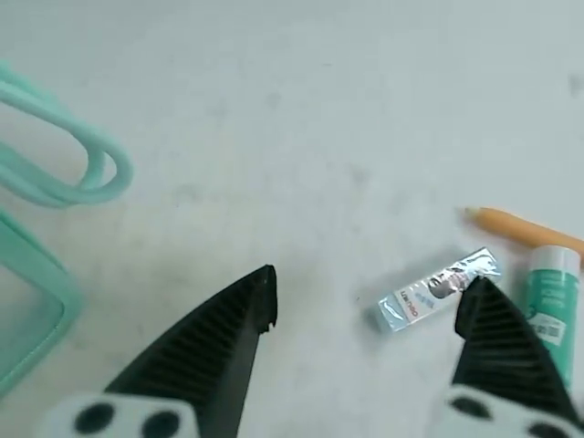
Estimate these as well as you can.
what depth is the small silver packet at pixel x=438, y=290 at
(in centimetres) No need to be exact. 19
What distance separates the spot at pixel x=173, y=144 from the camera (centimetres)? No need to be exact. 23
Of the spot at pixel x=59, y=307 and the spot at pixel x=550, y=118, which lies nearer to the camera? spot at pixel x=59, y=307
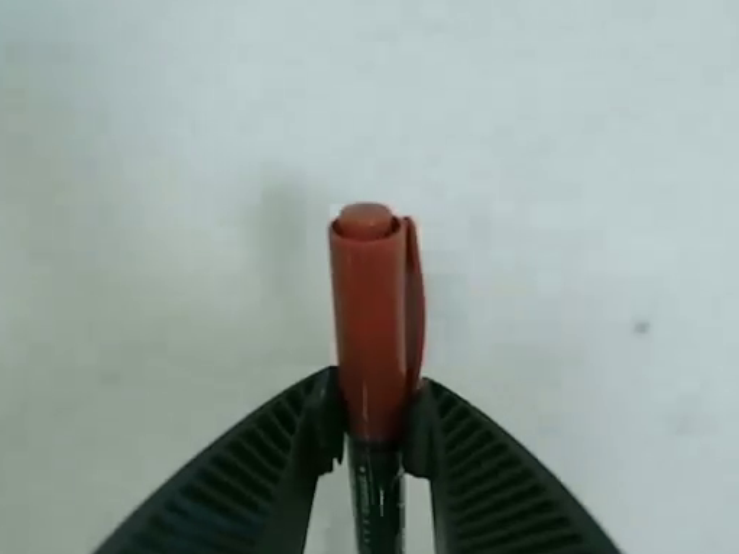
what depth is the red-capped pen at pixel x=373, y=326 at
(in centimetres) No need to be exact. 12
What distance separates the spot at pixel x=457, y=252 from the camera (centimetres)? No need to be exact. 15
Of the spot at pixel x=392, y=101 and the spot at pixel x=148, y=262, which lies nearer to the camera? spot at pixel x=392, y=101
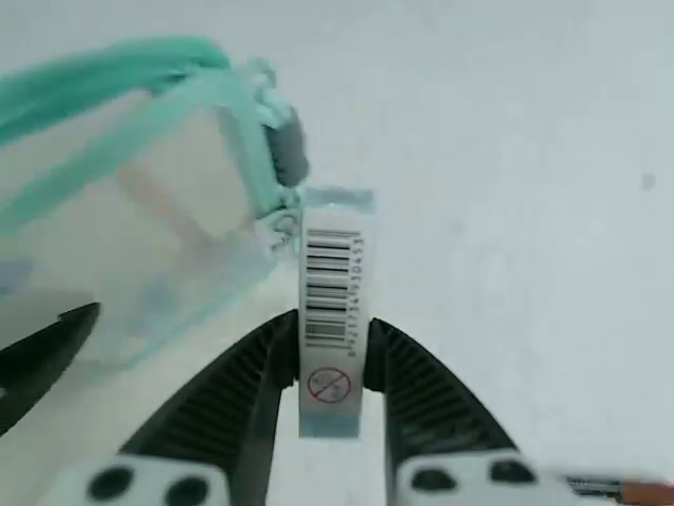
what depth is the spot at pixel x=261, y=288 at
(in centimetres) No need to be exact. 31
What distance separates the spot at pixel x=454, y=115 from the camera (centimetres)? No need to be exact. 33
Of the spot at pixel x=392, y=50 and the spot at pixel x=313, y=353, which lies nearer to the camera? spot at pixel x=313, y=353
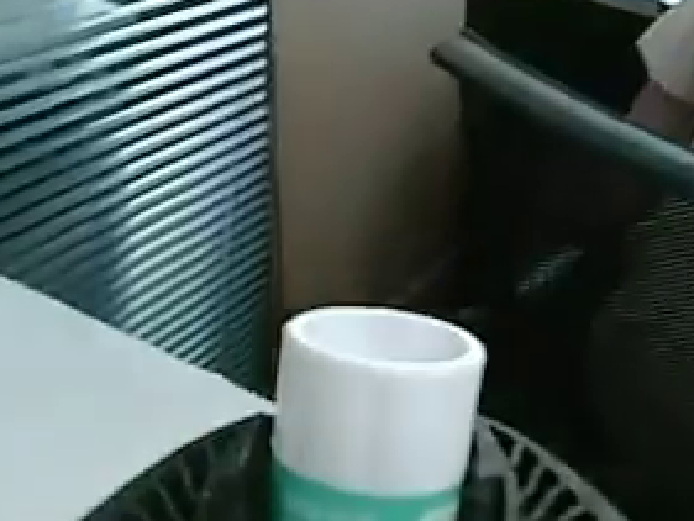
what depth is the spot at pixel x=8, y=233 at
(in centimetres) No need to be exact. 98
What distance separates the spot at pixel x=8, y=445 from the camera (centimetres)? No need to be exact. 56
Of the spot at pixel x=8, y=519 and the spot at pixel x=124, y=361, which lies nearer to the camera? spot at pixel x=8, y=519
